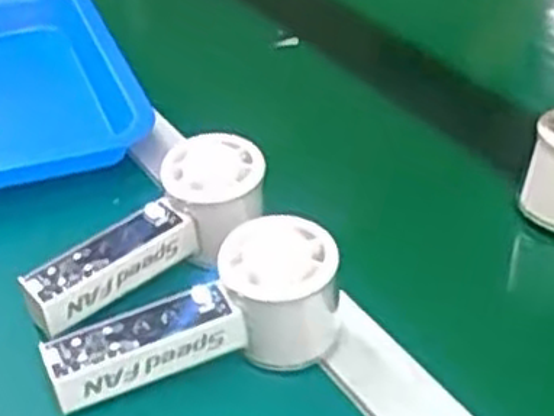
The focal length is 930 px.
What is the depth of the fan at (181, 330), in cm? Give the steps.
Endpoints: (39, 347), (338, 289)
Physical span: about 15.0 cm
Span in pixels = sqrt((338 - 39)^2 + (347 - 289)^2) = 305 px
Distance from the camera = focal length * physical span / span in pixels = 930 * 15.0 / 305 = 45.7 cm
